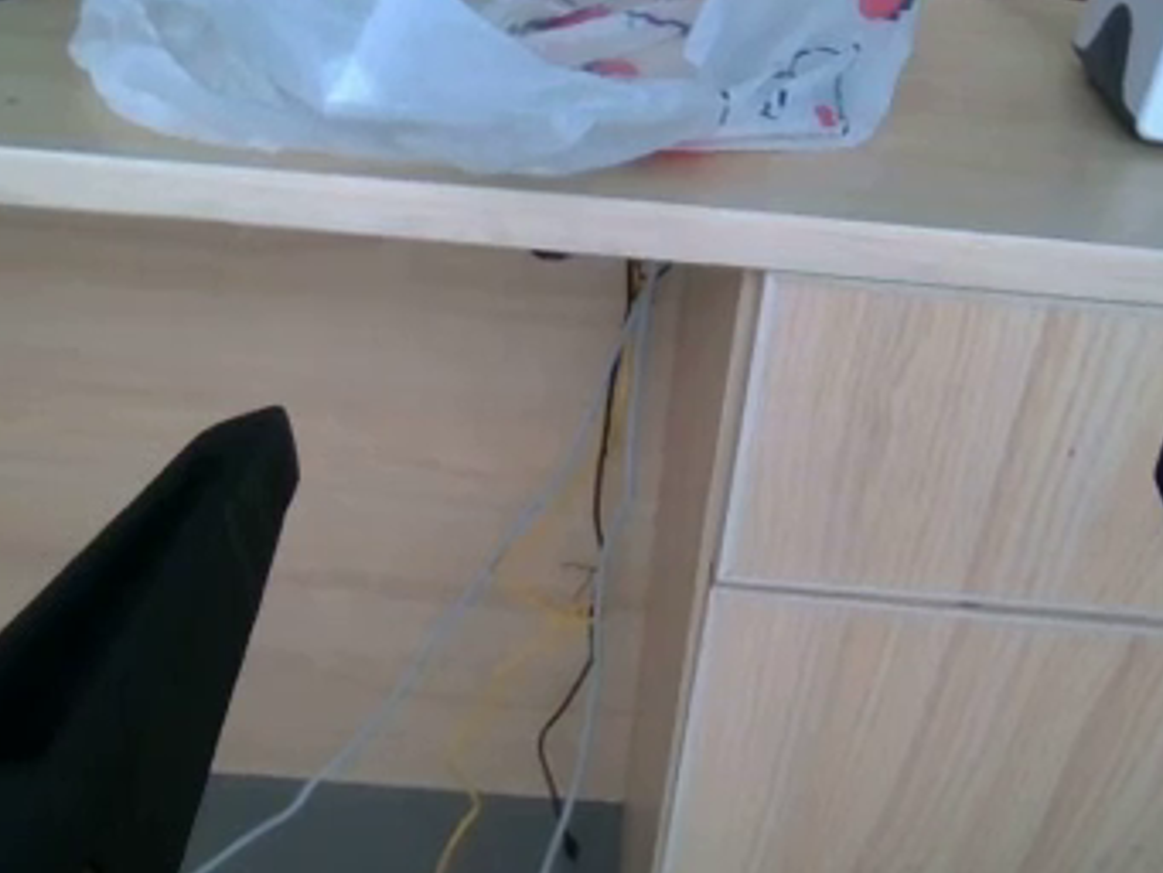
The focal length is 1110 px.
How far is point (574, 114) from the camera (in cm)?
25.9
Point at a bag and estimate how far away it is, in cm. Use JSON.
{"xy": [649, 5], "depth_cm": 46.1}
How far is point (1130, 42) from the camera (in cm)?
39.7
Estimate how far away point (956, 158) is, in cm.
37.0
